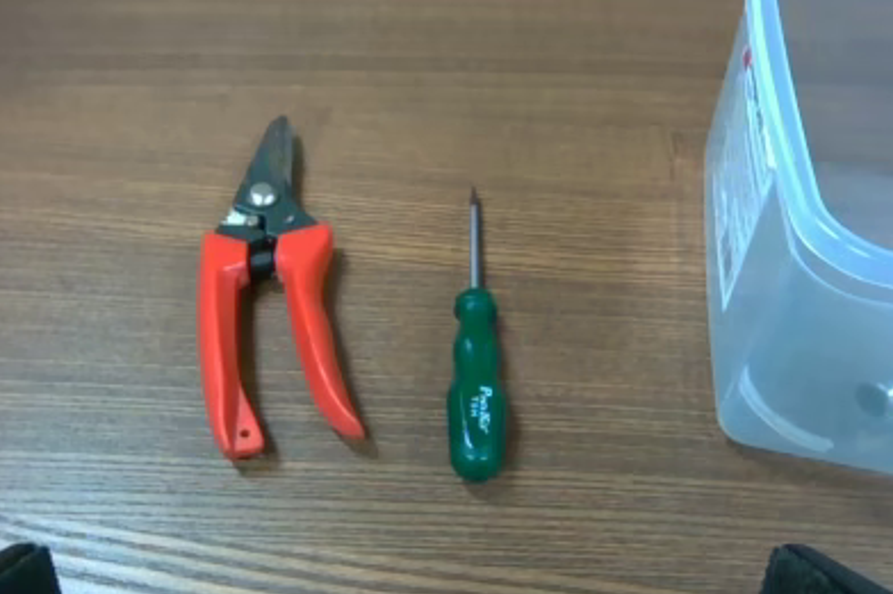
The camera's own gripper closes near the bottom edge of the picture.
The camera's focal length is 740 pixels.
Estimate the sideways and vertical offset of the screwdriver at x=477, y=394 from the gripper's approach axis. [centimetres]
Right: 2.0 centimetres, then down: 5.2 centimetres.
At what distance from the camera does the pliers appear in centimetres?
28.6 centimetres.
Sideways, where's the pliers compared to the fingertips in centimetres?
Left: 5.6 centimetres.
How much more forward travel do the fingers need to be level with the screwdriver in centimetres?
12.9 centimetres.
